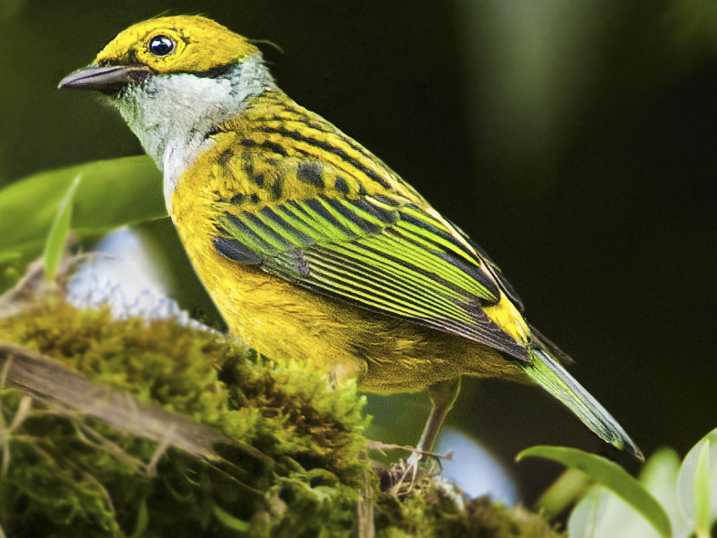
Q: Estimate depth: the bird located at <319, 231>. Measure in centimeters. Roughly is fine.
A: around 23cm
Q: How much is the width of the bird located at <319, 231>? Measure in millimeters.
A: around 41mm
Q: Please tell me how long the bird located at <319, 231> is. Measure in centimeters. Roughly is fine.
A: around 12cm
